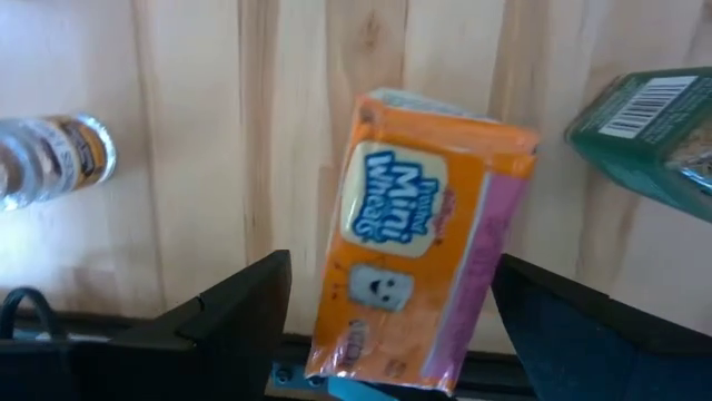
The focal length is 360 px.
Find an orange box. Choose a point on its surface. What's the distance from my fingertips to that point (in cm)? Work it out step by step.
Where the fingertips would meet: pixel (392, 268), depth ≈ 11.0 cm
Orange box: pixel (438, 167), depth ≈ 7.5 cm
Forward = object depth − fingertip depth = 7.5 − 11.0 = -3.5 cm
Right of the fingertips ≈ 0.7 cm
Down from the fingertips ≈ -2.7 cm
Total distance = √(forward² + right² + down²) = √((-3.5)² + 0.7² + (-2.7)²) = 4.5 cm
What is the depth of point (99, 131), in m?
0.198
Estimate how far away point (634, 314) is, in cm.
6.8
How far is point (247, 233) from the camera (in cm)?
21.8
